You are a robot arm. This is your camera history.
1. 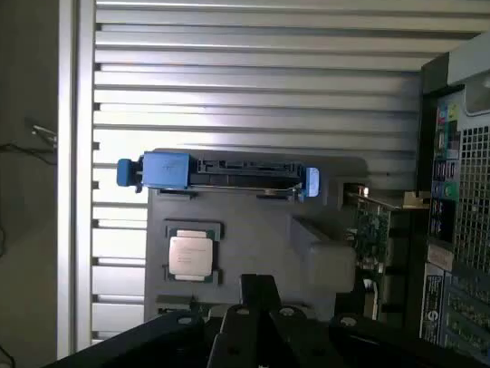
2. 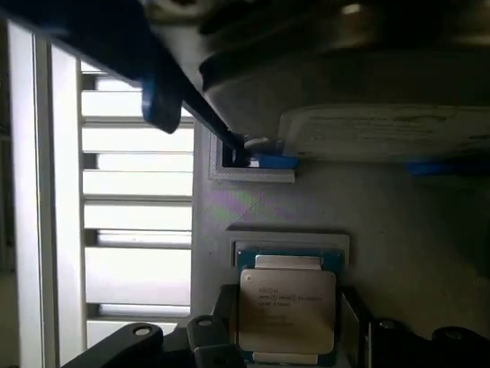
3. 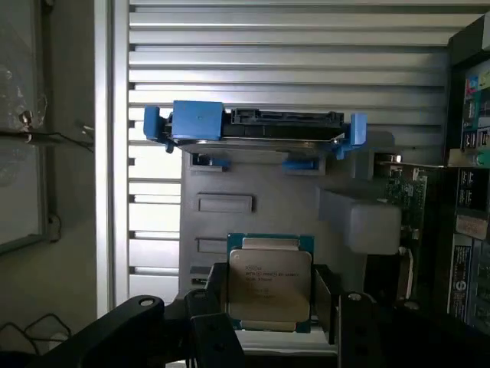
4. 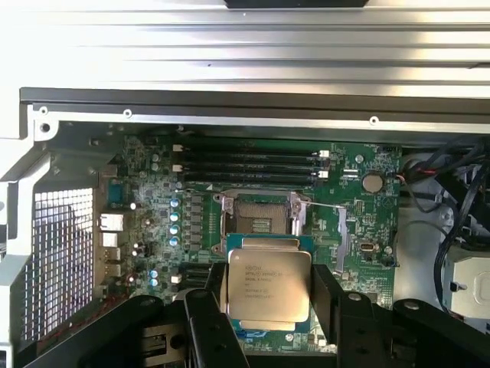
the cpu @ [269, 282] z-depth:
0.142 metres
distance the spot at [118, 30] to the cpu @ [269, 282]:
0.159 metres
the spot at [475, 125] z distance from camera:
0.163 metres
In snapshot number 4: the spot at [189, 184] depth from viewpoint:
0.325 metres
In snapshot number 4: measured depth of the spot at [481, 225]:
0.279 metres
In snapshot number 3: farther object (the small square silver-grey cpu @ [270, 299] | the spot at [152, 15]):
the spot at [152, 15]
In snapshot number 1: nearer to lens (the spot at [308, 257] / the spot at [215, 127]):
the spot at [308, 257]
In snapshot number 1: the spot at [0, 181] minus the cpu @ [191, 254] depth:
0.801 metres
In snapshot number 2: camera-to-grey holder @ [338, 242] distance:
0.160 metres
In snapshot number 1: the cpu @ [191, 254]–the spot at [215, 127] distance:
0.129 metres
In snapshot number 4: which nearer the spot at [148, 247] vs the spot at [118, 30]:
the spot at [118, 30]
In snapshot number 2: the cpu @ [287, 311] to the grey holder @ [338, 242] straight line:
0.040 metres
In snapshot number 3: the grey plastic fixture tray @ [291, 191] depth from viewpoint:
0.310 metres
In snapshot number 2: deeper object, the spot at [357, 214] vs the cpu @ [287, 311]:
the spot at [357, 214]
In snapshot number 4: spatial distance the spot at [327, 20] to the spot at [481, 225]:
0.246 metres
